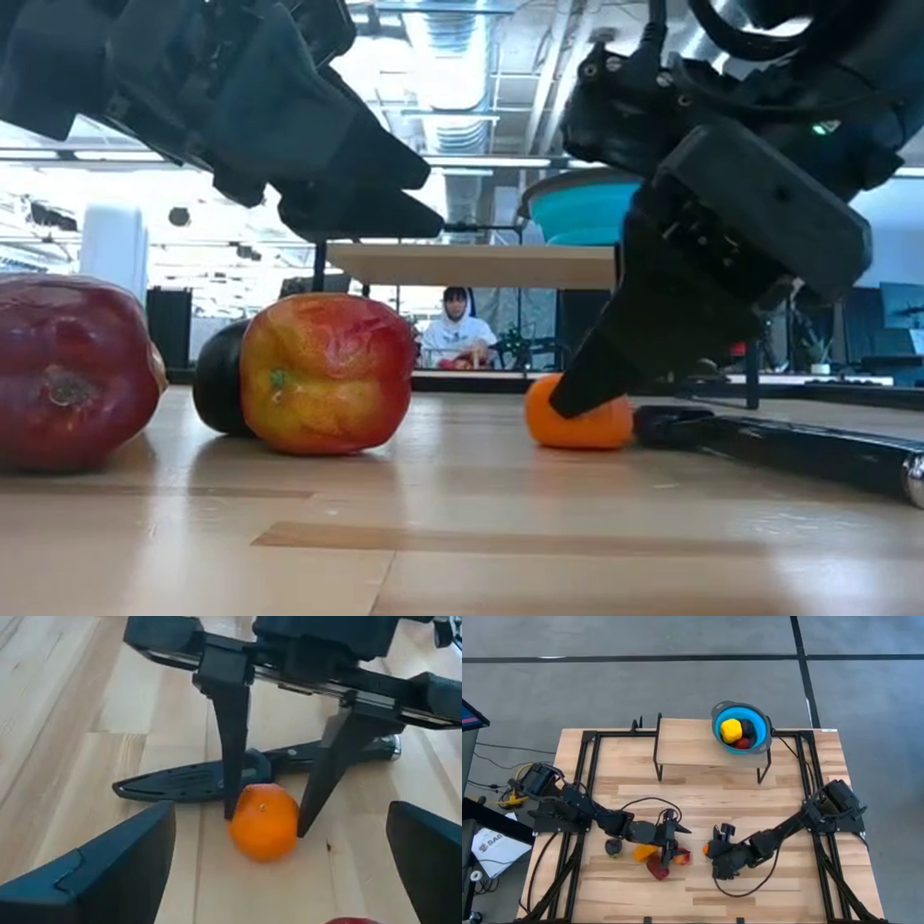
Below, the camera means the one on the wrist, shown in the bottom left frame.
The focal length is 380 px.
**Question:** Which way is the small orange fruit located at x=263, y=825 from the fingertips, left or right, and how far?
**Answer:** 0.5 centimeters left

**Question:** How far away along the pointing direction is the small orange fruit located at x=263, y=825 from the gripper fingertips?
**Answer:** approximately 7.8 centimeters

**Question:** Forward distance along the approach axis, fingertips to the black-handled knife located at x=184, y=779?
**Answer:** approximately 12.2 centimeters

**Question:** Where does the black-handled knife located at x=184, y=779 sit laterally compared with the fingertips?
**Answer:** 5.4 centimeters left

